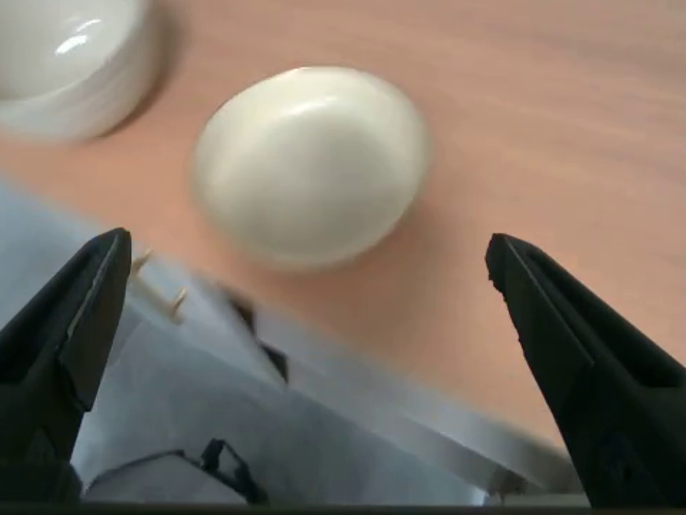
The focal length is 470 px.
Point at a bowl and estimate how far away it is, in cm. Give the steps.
Pixel: (313, 150)
Edges: (238, 245), (382, 80)
Apparent size = sqrt((382 - 238)^2 + (245 - 80)^2) = 219 px
Actual size: about 13.7 cm
Depth = focal length * actual size / apparent size = 470 * 13.7 / 219 = 29.4 cm
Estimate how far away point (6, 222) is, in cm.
71.9
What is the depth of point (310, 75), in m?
0.299
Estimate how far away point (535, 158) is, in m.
0.273
